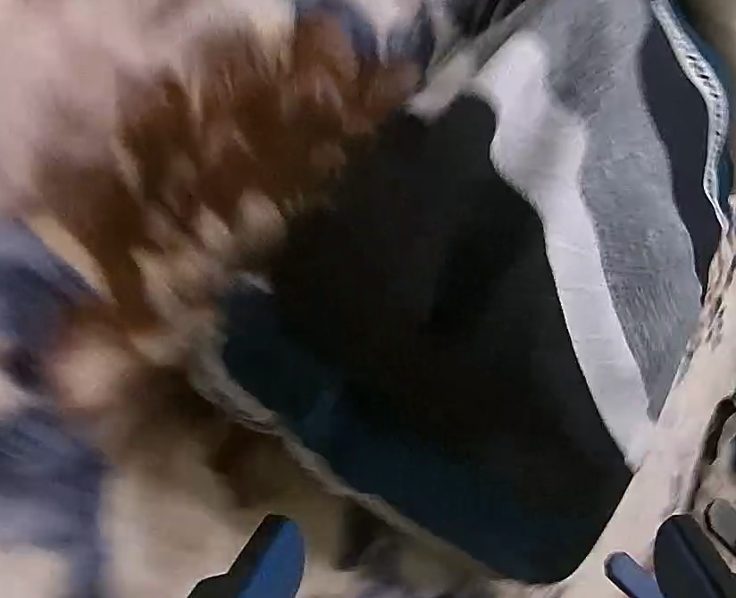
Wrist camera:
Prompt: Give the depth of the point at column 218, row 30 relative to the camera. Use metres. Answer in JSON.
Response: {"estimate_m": 0.131}

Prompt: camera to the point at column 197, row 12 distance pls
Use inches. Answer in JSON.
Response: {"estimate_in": 4.9}

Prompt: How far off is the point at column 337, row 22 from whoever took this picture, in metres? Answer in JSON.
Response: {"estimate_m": 0.157}

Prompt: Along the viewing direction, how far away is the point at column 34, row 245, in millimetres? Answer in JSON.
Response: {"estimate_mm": 108}

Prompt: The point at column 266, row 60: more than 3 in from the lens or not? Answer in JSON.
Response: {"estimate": true}

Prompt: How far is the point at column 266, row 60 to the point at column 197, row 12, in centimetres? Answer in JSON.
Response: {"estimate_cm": 2.6}

